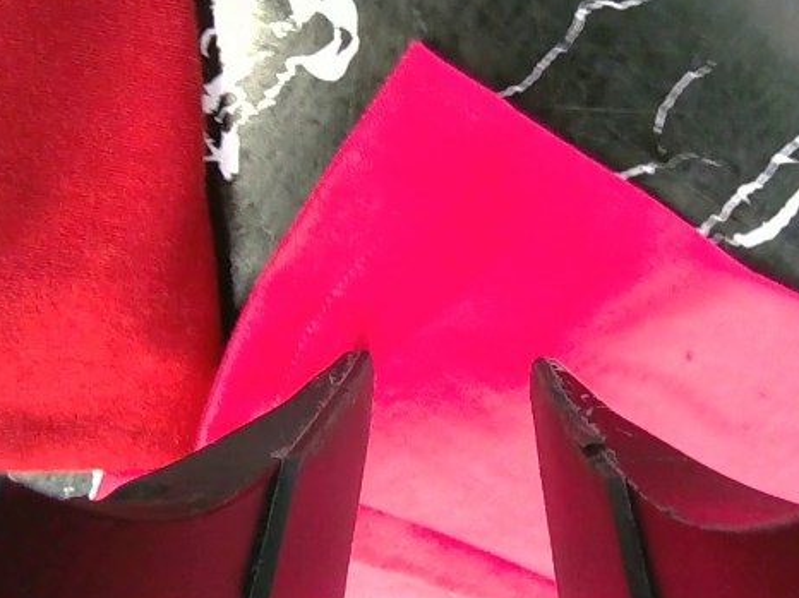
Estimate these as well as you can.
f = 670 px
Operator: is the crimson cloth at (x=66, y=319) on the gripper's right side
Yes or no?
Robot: No.
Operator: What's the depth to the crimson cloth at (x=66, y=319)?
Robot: 12.2 centimeters.
